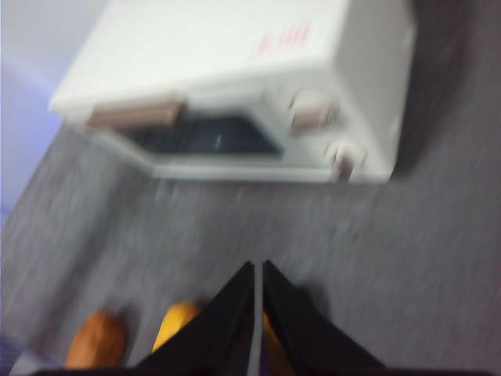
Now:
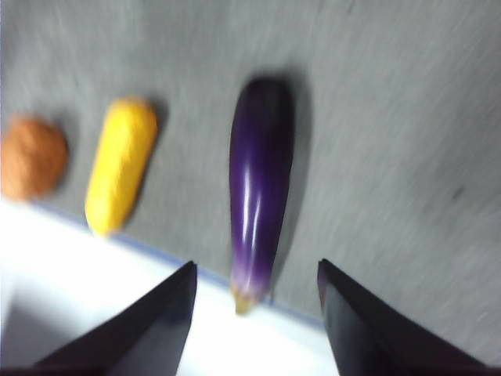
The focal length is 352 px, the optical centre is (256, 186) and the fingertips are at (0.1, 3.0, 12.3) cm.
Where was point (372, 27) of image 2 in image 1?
[372, 253]
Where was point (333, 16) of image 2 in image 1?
[341, 243]
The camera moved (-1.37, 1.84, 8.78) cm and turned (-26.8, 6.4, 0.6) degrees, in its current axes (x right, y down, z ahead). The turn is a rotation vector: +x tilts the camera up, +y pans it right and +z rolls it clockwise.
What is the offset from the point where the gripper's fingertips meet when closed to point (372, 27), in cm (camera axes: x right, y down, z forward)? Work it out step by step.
Match in image 1: (372, 253)
Lens distortion: small
With the camera's turn undone = (372, 253) rotated by (26.8, -6.4, -0.6) degrees = (331, 84)
Parallax in y = 84 − 27 = 57 px
Pixels from centre = 84 − 186 = -102 px
Depth = (focal length × move down − pixels from centre × move ahead) ÷ parallax = (352 × 1.84 − (-102) × 8.78) ÷ 57 = (647.68 − (-895.56)) ÷ 57 = 1543.24 ÷ 57 = 27.1 cm
Right of the camera = (x − centre x) × depth ÷ focal length = (372 − 256) × 27.1 ÷ 352 = 8.9 cm
Down from the camera = (y − centre y) × depth ÷ focal length = (27 − 186) × 27.1 ÷ 352 = -12.2 cm
Offset = (right, down, depth) − fingertips = (8.9, -12.2, 27.1) − (0.1, 3.0, 12.3) = (8.8, -15.2, 14.8) cm
Would the fingertips close on that exact spot? no
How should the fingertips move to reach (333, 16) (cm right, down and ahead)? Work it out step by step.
Match in image 1: (341, 243)
Lens distortion: small
With the camera's turn undone = (341, 243) rotated by (26.8, -6.4, -0.6) degrees = (302, 74)
Parallax in y = 74 − 16 = 58 px
Pixels from centre = 74 − 186 = -112 px
Depth = (focal length × move down − pixels from centre × move ahead) ÷ parallax = (352 × 1.84 − (-112) × 8.78) ÷ 58 = (647.68 − (-983.36)) ÷ 58 = 1631.04 ÷ 58 = 28.1 cm
Right of the camera ≈ 6.0 cm
Down from the camera ≈ -13.5 cm
Offset = (right, down, depth) − fingertips = (6.0, -13.5, 28.1) − (0.1, 3.0, 12.3) = (5.9, -16.5, 15.8) cm
Would the fingertips close on that exact spot? no
